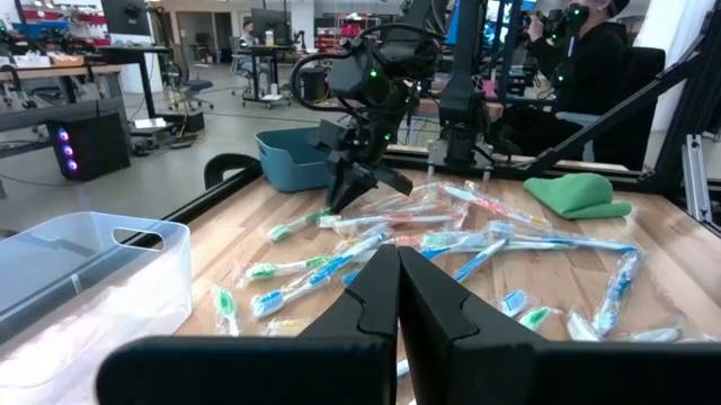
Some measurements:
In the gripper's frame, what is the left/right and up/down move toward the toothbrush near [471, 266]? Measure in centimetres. right: 11.2, then down: 15.1
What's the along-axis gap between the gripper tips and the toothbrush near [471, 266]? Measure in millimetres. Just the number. 270
